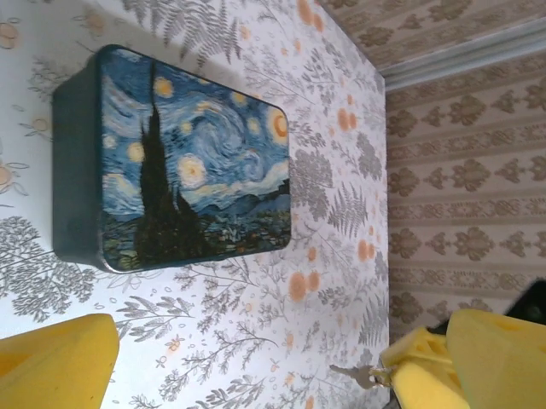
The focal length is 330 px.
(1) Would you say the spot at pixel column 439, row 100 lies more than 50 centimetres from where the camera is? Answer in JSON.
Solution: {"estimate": true}
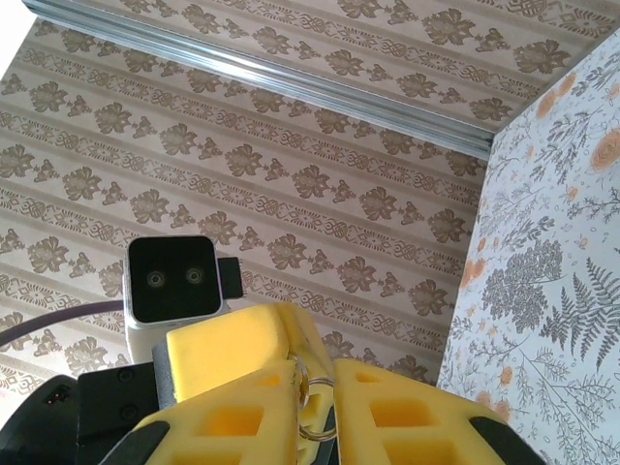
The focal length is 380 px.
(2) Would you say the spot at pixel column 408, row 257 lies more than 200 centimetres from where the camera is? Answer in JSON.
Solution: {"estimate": false}
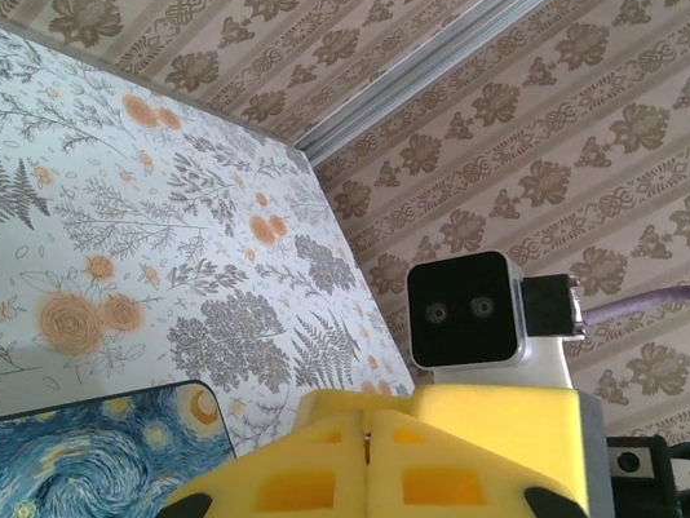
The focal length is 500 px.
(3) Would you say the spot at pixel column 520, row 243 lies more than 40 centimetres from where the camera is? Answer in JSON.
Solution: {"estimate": true}
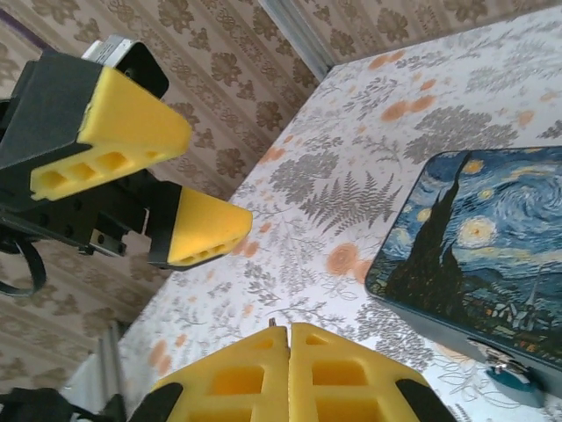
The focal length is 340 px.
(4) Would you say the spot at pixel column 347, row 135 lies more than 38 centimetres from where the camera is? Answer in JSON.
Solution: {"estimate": true}
